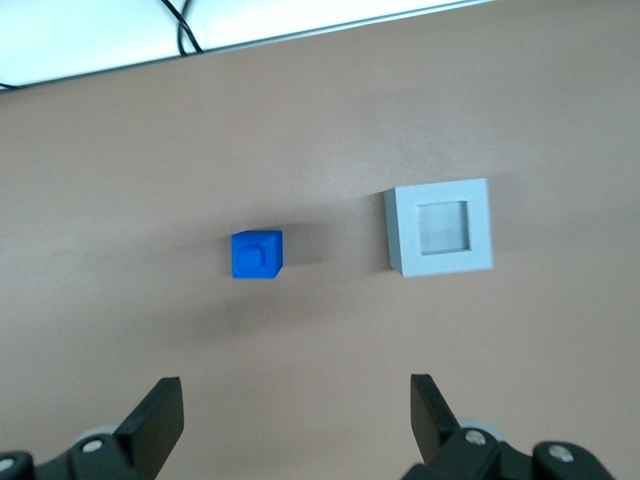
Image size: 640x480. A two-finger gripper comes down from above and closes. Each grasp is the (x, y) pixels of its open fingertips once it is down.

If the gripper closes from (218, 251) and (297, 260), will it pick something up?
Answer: Yes

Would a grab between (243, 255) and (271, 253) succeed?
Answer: No

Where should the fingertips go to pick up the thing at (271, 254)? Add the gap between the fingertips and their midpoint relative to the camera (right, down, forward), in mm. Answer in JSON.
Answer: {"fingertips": [[228, 256], [286, 253]], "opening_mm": 64, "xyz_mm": [-73, 16, 420]}

